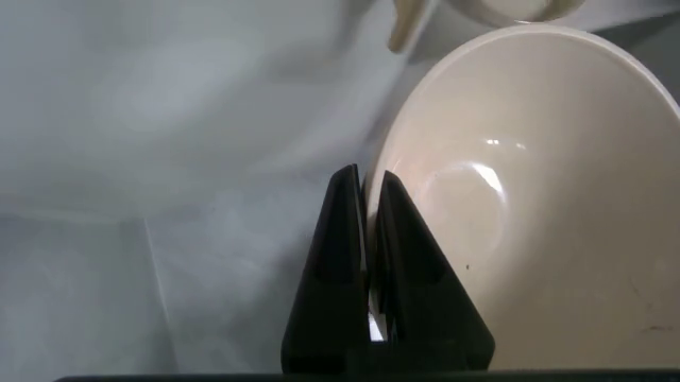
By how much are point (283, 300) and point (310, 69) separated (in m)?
0.576

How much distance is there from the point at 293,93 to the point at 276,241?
1.565ft

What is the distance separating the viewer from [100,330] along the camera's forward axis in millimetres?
532

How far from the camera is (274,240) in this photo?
74.8 cm

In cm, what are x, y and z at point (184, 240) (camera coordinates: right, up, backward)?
(-32.5, -9.6, -72.3)

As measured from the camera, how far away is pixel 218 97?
0.938 ft

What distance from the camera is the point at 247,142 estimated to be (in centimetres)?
40.6

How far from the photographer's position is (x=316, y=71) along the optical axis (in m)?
0.294

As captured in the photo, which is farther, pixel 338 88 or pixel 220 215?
pixel 220 215

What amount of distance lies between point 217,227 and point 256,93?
498 mm

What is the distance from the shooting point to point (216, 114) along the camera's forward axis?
31.3 centimetres

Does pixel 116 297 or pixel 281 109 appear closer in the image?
pixel 281 109

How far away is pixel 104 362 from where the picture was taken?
524 millimetres

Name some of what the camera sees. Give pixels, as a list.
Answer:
- bowl [532,212]

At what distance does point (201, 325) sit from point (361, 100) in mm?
596

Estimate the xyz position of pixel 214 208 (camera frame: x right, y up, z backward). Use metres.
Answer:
(-0.266, -0.029, -0.734)

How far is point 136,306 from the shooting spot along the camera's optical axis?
62.9 cm

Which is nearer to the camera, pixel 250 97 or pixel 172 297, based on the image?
pixel 250 97
